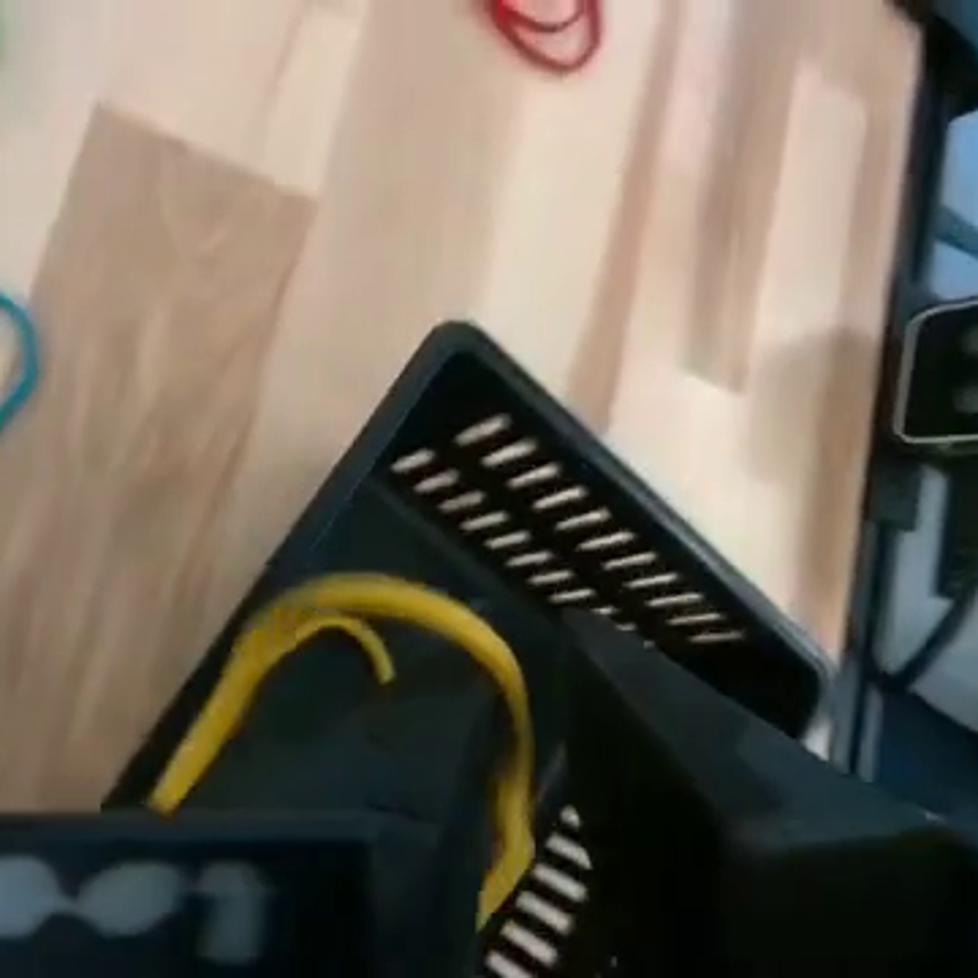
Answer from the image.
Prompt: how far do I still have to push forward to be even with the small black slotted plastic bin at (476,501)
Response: 7.2 centimetres

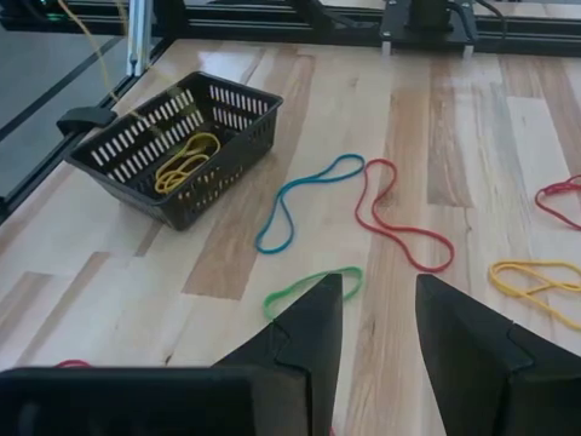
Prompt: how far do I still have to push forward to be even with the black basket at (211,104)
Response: 32.4 centimetres

